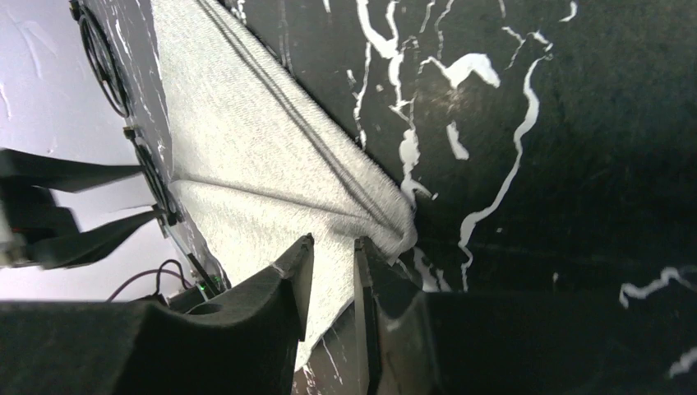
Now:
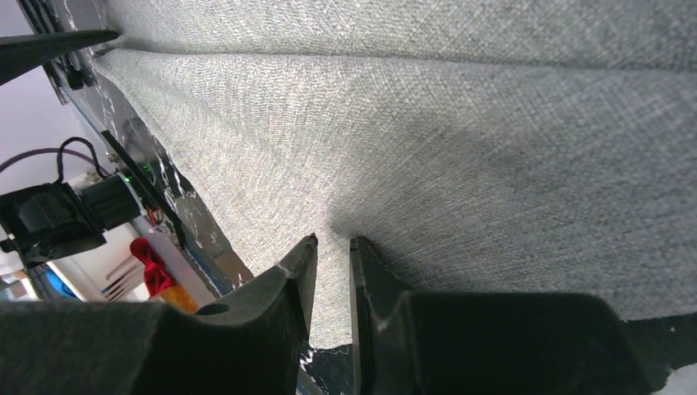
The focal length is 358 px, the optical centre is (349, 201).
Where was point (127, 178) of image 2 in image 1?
[202, 287]
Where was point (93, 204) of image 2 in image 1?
[177, 309]
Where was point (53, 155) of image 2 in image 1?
[154, 274]
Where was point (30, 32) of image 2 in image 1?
[150, 191]
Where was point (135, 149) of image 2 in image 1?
[210, 265]
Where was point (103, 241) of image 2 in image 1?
hidden
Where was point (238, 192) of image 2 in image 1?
hidden
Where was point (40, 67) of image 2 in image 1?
[153, 214]
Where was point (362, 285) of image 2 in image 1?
on the gripper
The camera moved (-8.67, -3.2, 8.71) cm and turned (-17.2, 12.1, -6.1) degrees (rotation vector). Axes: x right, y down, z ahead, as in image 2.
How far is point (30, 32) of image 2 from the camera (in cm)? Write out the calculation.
Match in image 1: (150, 191)
Lens distortion: small
With the camera's turn undone = (150, 191) rotated by (17.2, -12.1, 6.1) degrees = (25, 35)
Shift in x = 25 − 30 = -5 px, too small to triangulate
Estimated depth ≈ 51.5 cm
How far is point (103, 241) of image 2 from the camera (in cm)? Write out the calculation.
Match in image 1: hidden, so can't triangulate
Estimated depth ≈ 44.1 cm
